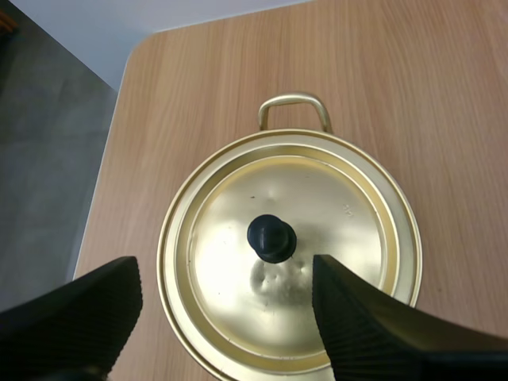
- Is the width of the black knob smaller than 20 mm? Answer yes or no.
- No
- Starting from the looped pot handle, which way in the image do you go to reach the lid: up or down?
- Down
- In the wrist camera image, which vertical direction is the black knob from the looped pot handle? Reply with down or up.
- Down
